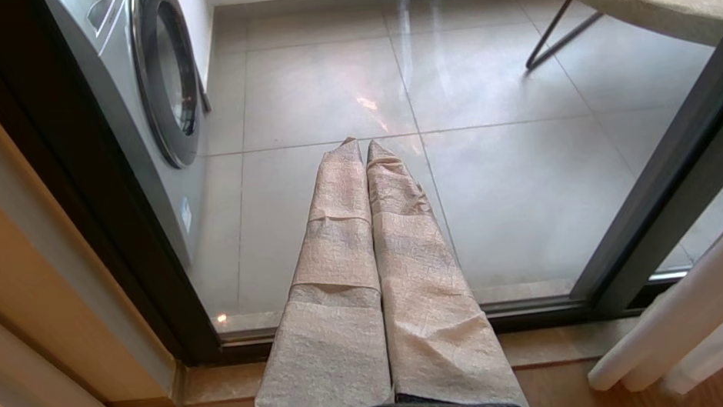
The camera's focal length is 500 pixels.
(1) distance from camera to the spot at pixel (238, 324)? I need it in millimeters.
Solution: 1245
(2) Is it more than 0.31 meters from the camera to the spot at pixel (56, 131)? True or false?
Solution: true
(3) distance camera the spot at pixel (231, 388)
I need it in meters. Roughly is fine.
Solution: 1.14
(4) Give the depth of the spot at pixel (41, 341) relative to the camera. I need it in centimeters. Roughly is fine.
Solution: 81
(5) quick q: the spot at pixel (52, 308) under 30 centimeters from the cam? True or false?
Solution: false
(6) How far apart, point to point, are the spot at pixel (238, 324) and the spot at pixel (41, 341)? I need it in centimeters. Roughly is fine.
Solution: 50
